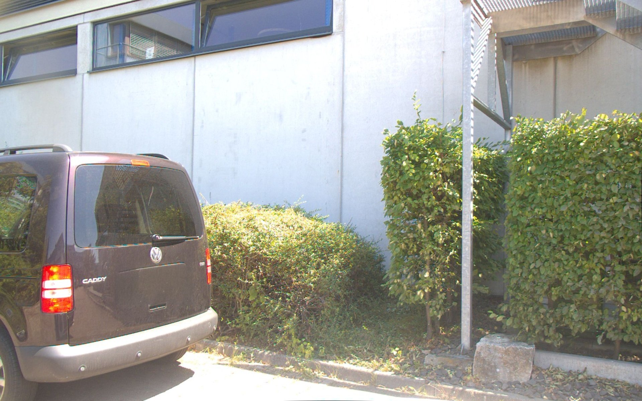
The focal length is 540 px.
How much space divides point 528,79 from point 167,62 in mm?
6126

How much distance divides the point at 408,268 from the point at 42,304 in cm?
304

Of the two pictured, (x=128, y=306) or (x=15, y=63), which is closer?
(x=128, y=306)

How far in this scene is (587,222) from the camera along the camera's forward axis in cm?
417

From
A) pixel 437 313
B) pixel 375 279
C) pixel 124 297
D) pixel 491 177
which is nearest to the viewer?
pixel 124 297

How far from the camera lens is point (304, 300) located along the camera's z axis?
533cm

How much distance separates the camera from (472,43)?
4793 mm

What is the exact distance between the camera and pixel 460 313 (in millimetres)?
6097

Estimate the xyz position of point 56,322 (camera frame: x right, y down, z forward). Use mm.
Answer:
(-1756, 777, 3507)

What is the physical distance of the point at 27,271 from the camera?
3.55 meters

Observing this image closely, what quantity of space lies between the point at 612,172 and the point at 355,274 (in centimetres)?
308

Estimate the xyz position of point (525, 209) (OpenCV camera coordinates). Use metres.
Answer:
(1.63, 0.09, 4.43)

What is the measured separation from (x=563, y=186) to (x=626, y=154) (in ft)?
1.62

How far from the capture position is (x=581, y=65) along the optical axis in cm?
639

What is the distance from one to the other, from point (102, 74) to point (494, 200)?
7.98 metres

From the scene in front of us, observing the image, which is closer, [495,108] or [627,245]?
[627,245]

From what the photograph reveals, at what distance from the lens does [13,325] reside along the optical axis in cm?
401

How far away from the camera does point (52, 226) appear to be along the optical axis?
3.55 m

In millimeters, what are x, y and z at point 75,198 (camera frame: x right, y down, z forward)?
(-1708, 9, 3678)

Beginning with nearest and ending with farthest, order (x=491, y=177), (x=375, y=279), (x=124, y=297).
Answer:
(x=124, y=297) < (x=491, y=177) < (x=375, y=279)

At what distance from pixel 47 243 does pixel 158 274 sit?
2.68 feet

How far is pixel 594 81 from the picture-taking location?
633 cm

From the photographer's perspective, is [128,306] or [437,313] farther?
[437,313]
